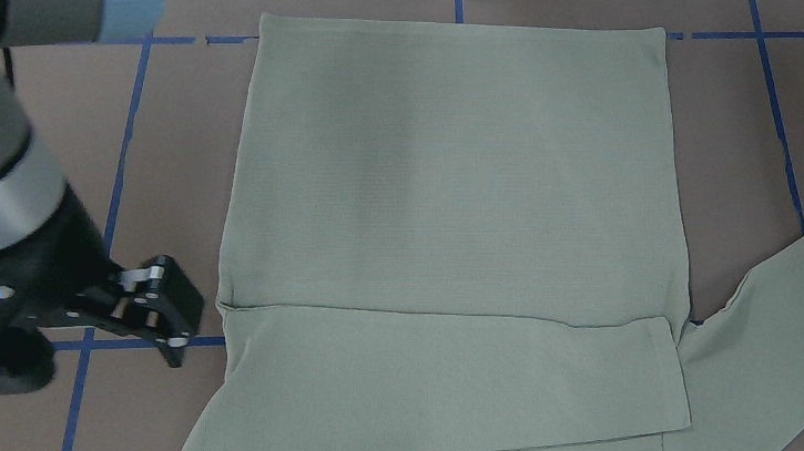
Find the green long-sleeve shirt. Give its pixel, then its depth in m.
(469, 377), 0.808 m
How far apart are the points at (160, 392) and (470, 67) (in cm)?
52.1
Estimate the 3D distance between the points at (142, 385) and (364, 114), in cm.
39.2
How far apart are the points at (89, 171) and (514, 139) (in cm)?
49.9
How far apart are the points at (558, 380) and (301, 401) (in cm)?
26.8
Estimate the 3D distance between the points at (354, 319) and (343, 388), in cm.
7.4
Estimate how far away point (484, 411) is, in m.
0.792
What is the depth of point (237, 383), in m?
0.781
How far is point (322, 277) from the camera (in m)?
0.850
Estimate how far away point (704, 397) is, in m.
0.812
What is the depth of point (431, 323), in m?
0.829
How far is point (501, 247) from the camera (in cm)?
87.7
